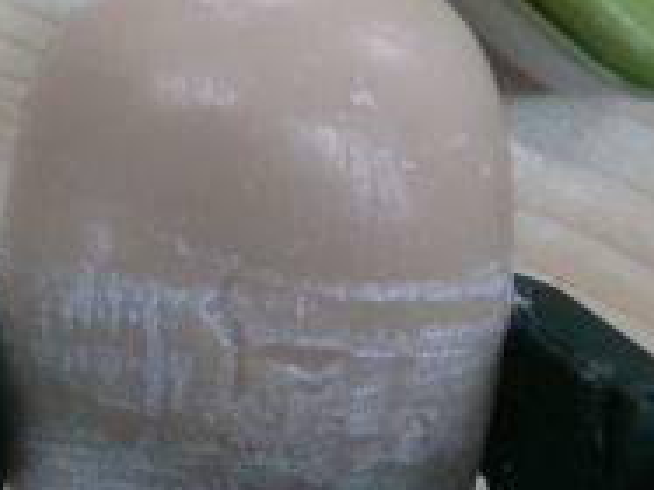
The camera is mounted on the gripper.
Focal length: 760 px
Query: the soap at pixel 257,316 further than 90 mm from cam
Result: No.
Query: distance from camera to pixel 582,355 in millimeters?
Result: 80 mm from the camera.
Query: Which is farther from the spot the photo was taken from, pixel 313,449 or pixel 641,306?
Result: My answer is pixel 641,306.
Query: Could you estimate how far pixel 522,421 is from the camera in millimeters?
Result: Pixel 522,421 sits about 87 mm away.
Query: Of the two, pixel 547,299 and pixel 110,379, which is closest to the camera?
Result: It looks like pixel 110,379 is nearer.
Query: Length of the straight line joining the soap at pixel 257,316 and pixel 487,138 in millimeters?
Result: 29 mm or so.
